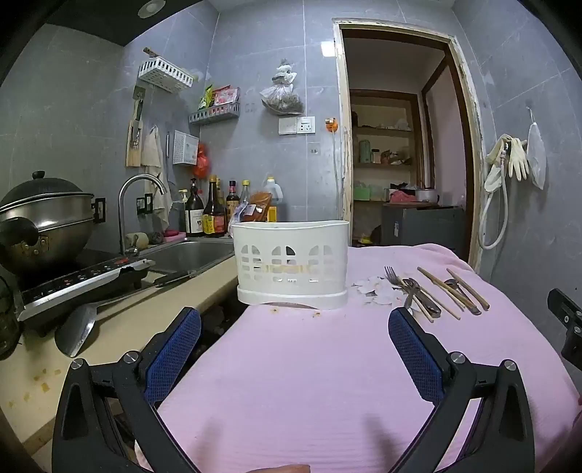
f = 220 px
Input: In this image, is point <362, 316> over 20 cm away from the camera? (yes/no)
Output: yes
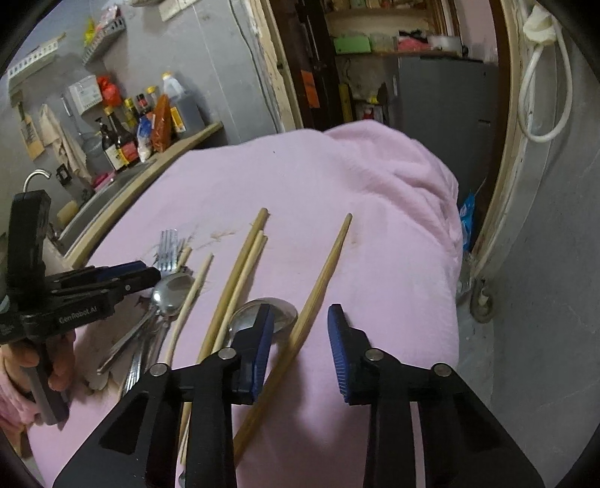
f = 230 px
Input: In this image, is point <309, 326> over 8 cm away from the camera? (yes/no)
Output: yes
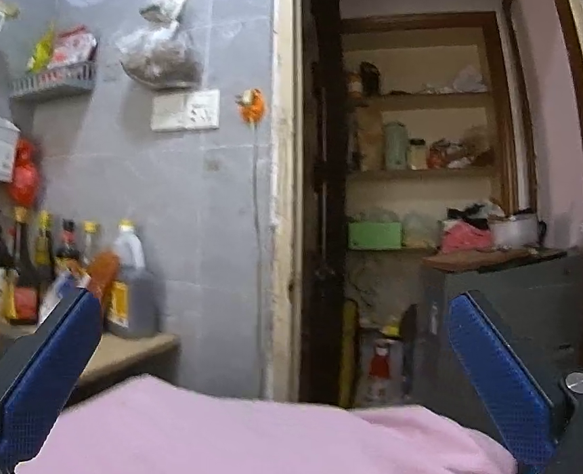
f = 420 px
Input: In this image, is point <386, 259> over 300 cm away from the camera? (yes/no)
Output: no
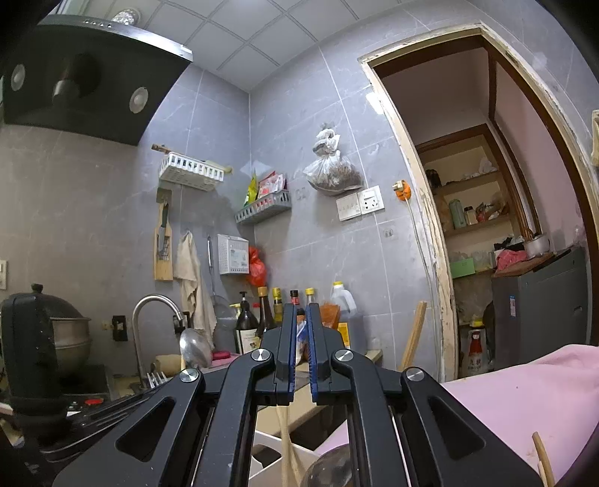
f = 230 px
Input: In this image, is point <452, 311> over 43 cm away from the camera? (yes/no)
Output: yes
